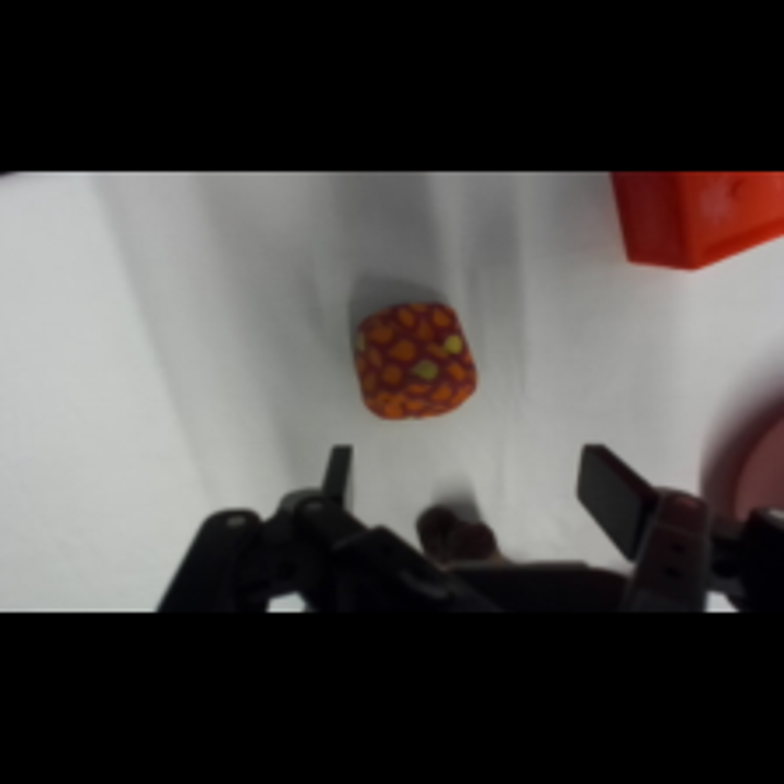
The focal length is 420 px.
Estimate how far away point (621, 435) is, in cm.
27.9
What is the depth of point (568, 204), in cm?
23.3
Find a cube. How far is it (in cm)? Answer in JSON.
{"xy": [701, 215], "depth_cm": 18.9}
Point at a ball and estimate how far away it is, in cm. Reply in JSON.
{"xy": [414, 362], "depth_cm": 21.2}
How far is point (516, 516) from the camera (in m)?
0.296
